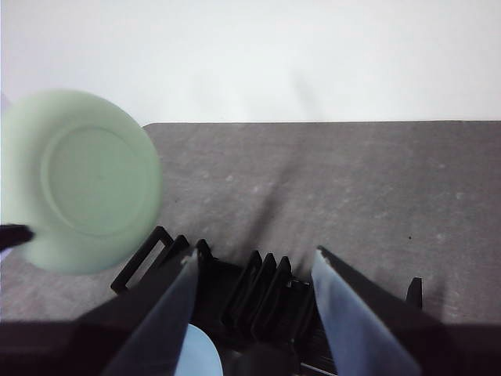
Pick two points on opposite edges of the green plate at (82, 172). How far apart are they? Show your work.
Physical size ≈ 16.5 cm
Edge pixels: (80, 273), (82, 92)
Size in the image = √((82 - 80)² + (273 - 92)²) = 181 px
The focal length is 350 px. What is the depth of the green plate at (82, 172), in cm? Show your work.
Distance = focal length · physical size / size in the image = 350 · 16.5 / 181 = 31.9 cm
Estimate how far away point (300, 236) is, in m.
0.58
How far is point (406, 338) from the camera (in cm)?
6.9
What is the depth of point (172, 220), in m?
0.71
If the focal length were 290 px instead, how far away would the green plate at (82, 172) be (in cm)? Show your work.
Distance = focal length · physical size / size in the image = 290 · 16.5 / 181 = 26.4 cm
